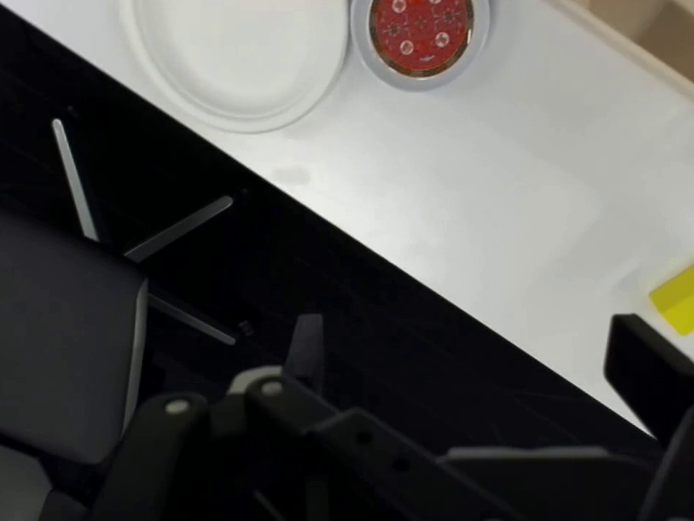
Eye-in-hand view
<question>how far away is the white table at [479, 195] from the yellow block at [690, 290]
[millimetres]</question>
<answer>They're about 168 millimetres apart.</answer>
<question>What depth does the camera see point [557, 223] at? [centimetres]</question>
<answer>Point [557, 223] sits about 39.3 centimetres away.</answer>
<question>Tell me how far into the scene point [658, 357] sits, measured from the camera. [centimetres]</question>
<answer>12.9 centimetres.</answer>
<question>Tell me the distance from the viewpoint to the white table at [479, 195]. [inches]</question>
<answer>Somewhere near 15.4 inches.</answer>
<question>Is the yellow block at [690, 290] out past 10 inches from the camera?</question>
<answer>yep</answer>
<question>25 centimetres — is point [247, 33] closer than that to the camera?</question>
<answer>nope</answer>
